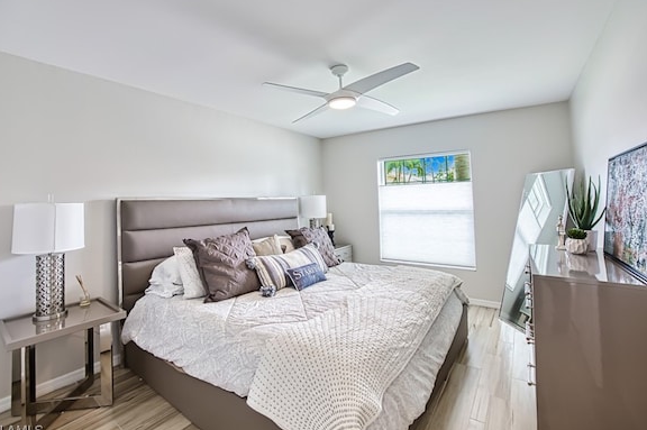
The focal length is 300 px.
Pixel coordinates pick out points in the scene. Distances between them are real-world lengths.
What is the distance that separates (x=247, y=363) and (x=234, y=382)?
14 centimetres

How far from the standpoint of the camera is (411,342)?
1713 mm

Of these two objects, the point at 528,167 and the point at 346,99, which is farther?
the point at 528,167

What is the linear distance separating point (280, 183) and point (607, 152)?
11.7 ft

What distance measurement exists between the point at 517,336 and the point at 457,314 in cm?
107

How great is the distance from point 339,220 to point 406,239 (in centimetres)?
118

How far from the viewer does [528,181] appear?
3610 millimetres

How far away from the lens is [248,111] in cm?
363

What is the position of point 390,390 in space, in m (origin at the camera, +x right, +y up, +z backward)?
(0.33, -0.86, -1.48)

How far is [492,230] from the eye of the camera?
3.92m

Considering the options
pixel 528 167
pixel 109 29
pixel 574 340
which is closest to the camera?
pixel 574 340

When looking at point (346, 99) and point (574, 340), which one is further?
point (346, 99)

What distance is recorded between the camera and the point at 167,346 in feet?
6.94

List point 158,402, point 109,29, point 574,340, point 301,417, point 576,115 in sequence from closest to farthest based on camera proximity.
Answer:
point 301,417
point 574,340
point 109,29
point 158,402
point 576,115

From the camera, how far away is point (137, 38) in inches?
78.3

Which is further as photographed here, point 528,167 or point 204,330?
point 528,167

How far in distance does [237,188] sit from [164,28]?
6.93 ft

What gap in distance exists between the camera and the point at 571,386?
1.57 metres

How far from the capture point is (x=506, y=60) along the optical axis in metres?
2.40

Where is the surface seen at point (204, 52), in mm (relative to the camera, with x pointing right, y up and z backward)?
(-886, 1222, -2184)

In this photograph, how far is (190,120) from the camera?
129 inches

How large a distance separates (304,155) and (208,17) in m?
3.17

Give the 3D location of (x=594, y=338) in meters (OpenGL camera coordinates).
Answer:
(1.36, -0.62, -1.49)
